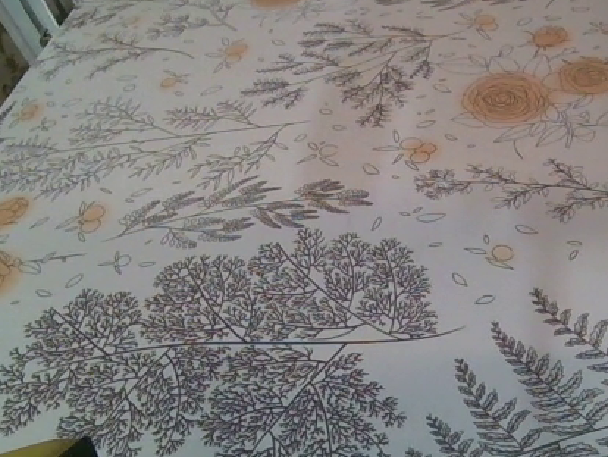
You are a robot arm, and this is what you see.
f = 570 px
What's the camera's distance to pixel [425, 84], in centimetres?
Depth: 27.8 cm.
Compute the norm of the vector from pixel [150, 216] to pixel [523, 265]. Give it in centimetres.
I'd say 15.5 cm.
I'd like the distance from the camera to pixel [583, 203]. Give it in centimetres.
Approximately 20.8 cm.
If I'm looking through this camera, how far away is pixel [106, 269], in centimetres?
About 23.8 cm.
